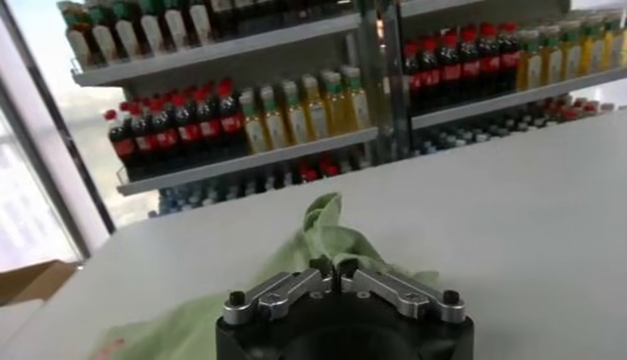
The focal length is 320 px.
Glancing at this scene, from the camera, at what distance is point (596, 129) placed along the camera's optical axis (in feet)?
1.769

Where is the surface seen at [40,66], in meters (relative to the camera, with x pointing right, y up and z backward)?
(-1.251, 0.546, -1.468)

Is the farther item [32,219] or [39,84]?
[32,219]

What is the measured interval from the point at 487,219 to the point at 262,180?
3.361 feet

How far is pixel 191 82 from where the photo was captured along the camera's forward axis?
1298mm

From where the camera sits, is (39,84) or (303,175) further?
(303,175)

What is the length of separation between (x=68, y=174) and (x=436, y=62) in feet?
6.182

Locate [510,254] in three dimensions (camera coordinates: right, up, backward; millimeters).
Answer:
(195, -69, -318)

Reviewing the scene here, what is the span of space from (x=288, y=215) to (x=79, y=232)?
1.885m

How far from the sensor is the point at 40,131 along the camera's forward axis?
163.9 centimetres

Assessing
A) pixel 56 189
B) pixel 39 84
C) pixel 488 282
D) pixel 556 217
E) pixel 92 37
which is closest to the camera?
pixel 488 282

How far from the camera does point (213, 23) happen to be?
0.990 metres

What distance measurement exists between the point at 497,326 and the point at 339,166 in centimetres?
104.5

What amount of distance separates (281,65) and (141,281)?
1108 millimetres

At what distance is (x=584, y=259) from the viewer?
11.58 inches

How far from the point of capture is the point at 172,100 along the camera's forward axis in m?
1.061

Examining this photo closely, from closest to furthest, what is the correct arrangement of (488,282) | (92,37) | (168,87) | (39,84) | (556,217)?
(488,282) → (556,217) → (39,84) → (92,37) → (168,87)

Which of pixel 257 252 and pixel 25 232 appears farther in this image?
pixel 25 232

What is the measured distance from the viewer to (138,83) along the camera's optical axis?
4.233ft

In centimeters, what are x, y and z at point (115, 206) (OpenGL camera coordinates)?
(-106.4, -11.7, -172.1)

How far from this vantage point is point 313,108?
1.066m

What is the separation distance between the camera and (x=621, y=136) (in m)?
0.502

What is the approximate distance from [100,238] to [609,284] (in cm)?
219.9
